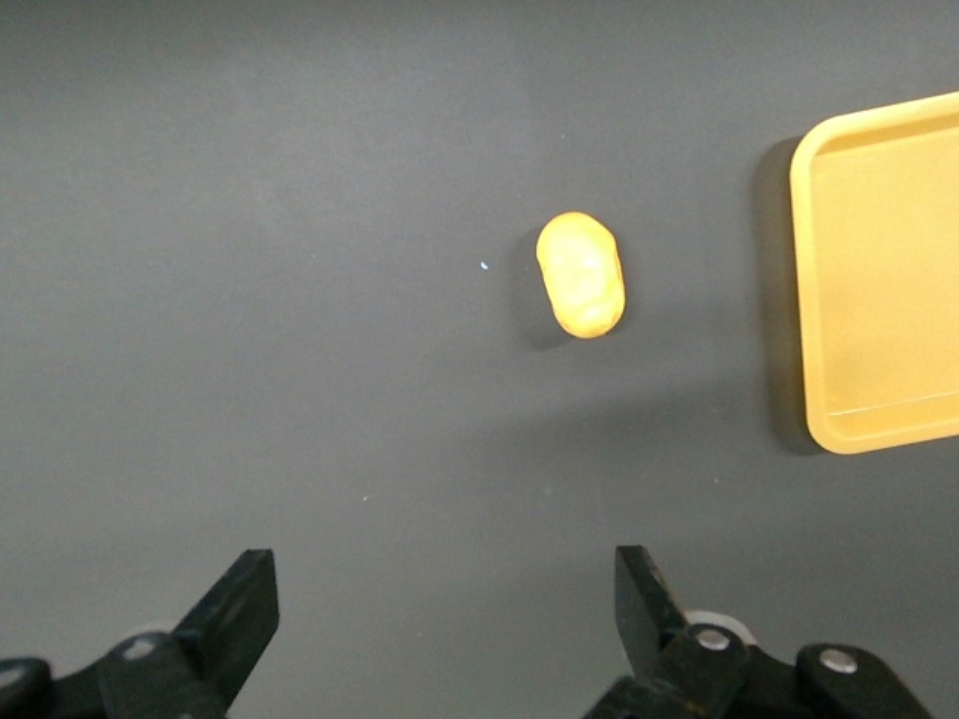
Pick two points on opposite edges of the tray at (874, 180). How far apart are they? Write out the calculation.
Real span: about 26.1 cm
Edge pixels: (875, 110), (875, 448)
Apparent span = 448 - 110 = 338 px
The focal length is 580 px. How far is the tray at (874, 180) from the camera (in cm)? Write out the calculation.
Depth = focal length * real span / apparent span = 580 * 26.1 / 338 = 44.8 cm
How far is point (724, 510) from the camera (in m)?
0.511
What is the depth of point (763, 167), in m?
0.445
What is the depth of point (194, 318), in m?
0.466
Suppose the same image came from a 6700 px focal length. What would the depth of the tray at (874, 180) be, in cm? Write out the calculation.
Depth = focal length * real span / apparent span = 6700 * 26.1 / 338 = 517.4 cm
